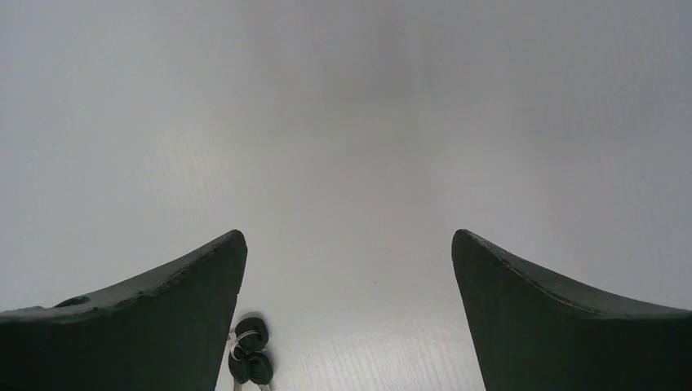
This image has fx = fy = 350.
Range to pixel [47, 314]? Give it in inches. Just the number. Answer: 2.5
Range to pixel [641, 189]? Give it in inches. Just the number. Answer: 7.3
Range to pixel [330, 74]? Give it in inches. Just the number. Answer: 8.5
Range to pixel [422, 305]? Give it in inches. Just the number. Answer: 8.6
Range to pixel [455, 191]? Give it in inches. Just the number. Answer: 8.1
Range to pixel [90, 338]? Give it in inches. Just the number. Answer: 2.4
